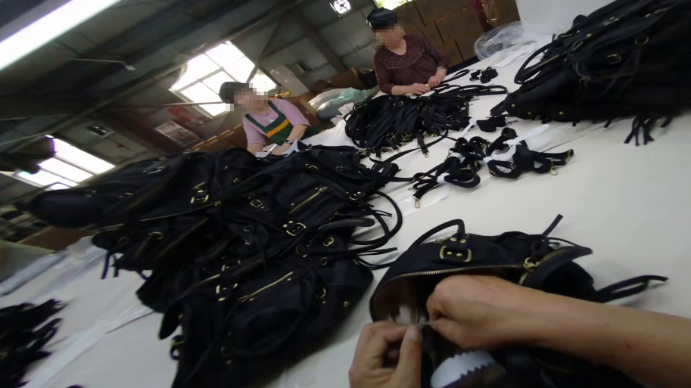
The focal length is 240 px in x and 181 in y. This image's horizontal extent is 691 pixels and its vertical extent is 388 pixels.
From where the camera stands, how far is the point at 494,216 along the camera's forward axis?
0.378m

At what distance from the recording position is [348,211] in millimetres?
612

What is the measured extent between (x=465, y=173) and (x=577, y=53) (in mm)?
412

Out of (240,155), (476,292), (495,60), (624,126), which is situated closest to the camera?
(476,292)

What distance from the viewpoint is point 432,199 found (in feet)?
1.765

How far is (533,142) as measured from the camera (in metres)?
0.475

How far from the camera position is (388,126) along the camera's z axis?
0.912 m

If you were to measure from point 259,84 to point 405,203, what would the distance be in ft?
28.969

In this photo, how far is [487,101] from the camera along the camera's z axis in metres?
0.795

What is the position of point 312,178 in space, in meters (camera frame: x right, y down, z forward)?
(-0.080, -0.057, 0.663)

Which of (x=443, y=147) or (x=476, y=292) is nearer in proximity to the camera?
(x=476, y=292)

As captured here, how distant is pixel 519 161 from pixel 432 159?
0.938ft

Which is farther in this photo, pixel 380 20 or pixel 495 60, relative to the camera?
pixel 380 20

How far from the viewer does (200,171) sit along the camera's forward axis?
719 mm

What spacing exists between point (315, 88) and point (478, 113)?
764.5cm

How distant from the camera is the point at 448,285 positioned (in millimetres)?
243

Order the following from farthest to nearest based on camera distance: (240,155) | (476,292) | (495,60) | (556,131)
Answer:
1. (495,60)
2. (240,155)
3. (556,131)
4. (476,292)

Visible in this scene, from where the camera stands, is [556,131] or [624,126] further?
[556,131]

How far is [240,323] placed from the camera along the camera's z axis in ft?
1.683

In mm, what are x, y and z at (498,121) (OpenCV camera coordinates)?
(457, -289, 602)

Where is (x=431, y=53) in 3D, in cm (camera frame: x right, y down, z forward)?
(51.9, -119.4, 128.5)

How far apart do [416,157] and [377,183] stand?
0.192 metres

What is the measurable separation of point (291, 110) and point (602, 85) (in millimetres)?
1683
